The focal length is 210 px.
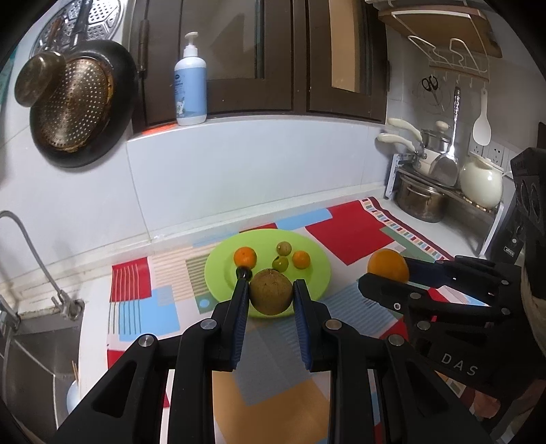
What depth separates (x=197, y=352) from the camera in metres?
0.063

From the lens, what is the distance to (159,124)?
13.29 inches

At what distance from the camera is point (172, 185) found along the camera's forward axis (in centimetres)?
35.5

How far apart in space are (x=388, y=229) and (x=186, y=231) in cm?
49.2

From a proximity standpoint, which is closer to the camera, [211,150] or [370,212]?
[211,150]

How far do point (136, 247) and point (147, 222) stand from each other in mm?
56

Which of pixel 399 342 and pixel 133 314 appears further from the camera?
pixel 133 314

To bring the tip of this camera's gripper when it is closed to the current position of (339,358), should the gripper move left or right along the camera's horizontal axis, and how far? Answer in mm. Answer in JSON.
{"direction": "right", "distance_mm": 24}

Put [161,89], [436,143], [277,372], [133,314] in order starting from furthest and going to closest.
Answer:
[436,143]
[161,89]
[133,314]
[277,372]

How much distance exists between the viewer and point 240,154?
388 mm

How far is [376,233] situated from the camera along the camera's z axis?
47.9 centimetres

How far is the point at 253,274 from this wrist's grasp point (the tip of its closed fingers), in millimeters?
221

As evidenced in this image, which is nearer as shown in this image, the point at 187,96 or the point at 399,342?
the point at 399,342

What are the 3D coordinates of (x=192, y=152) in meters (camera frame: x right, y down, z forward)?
(-0.141, -0.143, 0.343)

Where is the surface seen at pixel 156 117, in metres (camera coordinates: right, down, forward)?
(-0.228, -0.227, 0.327)

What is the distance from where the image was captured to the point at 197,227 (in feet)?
1.377

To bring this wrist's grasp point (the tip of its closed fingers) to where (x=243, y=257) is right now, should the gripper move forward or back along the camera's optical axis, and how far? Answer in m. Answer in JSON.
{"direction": "forward", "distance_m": 0.225}

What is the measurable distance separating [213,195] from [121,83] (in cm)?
28.1

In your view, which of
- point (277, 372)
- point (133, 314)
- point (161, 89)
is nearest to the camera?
point (277, 372)

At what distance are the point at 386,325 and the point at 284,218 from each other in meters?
0.325

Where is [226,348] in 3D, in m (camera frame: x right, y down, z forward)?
(-0.017, 0.045, 0.071)

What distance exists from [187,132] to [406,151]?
743 millimetres

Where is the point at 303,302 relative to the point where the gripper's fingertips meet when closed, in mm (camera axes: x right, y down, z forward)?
(17, 0, -31)

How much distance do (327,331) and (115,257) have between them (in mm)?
435

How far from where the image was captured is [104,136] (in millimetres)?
226

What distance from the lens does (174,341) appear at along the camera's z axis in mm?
73

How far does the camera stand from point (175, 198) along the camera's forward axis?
370 mm
